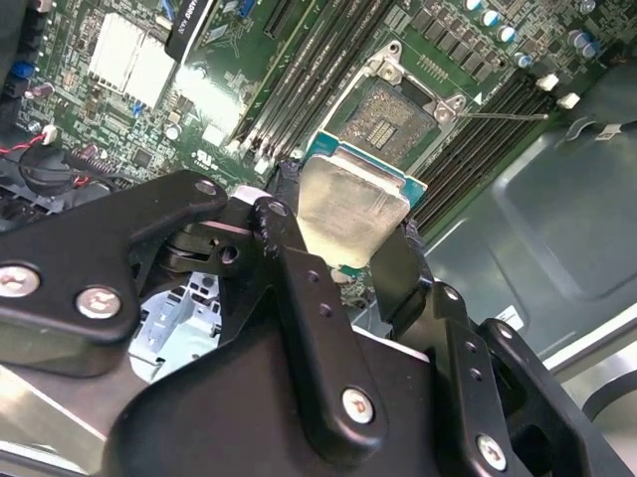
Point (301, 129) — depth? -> Its depth is about 0.271 m.
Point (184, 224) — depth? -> Its depth is about 0.092 m.
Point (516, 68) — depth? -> Its depth is about 0.246 m.
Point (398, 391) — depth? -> Its depth is about 0.078 m.
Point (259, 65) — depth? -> Its depth is about 0.250 m.
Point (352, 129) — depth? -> Its depth is about 0.269 m.
